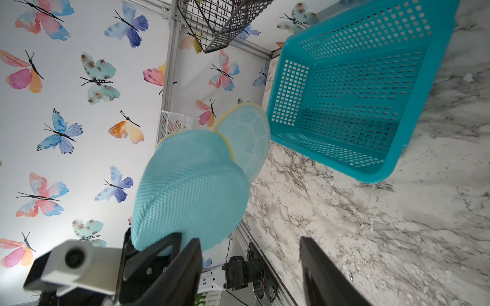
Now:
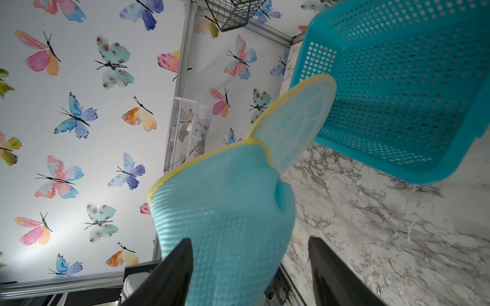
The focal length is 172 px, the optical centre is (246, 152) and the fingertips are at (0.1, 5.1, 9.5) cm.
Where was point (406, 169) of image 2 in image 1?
[360, 171]
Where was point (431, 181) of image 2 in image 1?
[378, 180]
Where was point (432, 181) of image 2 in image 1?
[379, 180]
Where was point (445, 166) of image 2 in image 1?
[387, 168]
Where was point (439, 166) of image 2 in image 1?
[383, 167]
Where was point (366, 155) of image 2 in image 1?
[331, 160]
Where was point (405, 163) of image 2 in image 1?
[361, 166]
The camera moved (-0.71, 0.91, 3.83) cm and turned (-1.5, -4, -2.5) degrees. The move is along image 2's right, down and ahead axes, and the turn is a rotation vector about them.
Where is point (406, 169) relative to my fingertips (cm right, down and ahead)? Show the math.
Match in image 1: (360, 171)
Lens distortion: small
With the camera's turn undone = (360, 171) rotated by (1.5, 4, 2.5) degrees = (377, 173)
Disparity in x = 377 − 406 = -29 px
Pixels from centre = 377 − 246 = 131 px
Depth = (focal length × move right − pixels from centre × move ahead) / disparity = (172 × (-0.71) − 131 × 3.83) / (-29) = (-122.12 − 501.73) / (-29) = -623.85 / (-29) = 21.5 cm
Right of the camera ≈ 20.1 cm
Down from the camera ≈ 2.0 cm
From the fingertips = (right, down, depth) − fingertips = (20.1, 2.0, 21.5) − (0.1, 5.1, 9.5) = (20.0, -3.1, 12.0) cm
Between the fingers? no
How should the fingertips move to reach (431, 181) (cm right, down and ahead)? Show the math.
Match in image 1: (378, 180)
Lens distortion: small
With the camera's turn undone = (378, 180) rotated by (1.5, 4, 2.5) degrees = (396, 183)
Disparity in x = 396 − 431 = -35 px
Pixels from centre = 396 − 246 = 150 px
Depth = (focal length × move right − pixels from centre × move ahead) / disparity = (172 × (-0.71) − 150 × 3.83) / (-35) = (-122.12 − 574.5) / (-35) = -696.62 / (-35) = 19.9 cm
Right of the camera ≈ 21.5 cm
Down from the camera ≈ 3.2 cm
From the fingertips = (right, down, depth) − fingertips = (21.5, 3.2, 19.9) − (0.1, 5.1, 9.5) = (21.4, -1.9, 10.4) cm
Between the fingers? no
